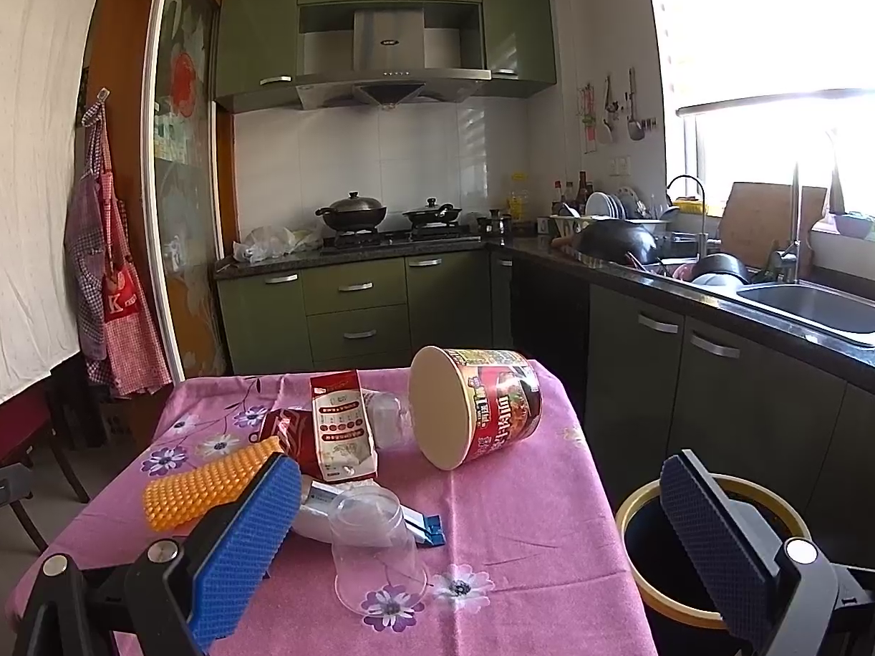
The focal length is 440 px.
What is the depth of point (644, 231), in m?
1.27
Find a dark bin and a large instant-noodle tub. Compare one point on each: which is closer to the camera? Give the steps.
Dark bin: at (644, 553), depth ≈ 45.8 cm
Large instant-noodle tub: at (479, 417), depth ≈ 41.3 cm
Compare the depths: 41.3 < 45.8
Closer to the camera: large instant-noodle tub
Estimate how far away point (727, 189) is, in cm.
132.7
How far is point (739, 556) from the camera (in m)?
0.07
